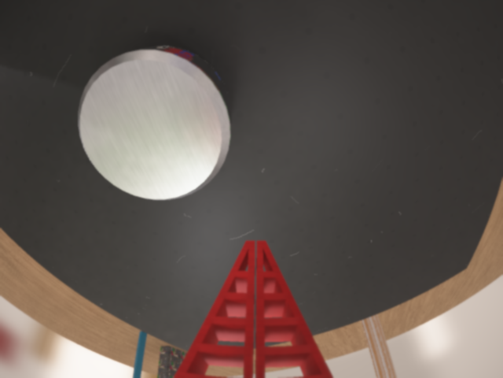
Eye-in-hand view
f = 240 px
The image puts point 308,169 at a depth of 7 inches.
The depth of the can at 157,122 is 4 inches.
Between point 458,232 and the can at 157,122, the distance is 14 inches.
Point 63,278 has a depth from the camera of 10 inches.
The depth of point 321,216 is 8 inches.
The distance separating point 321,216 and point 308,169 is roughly 2 inches.
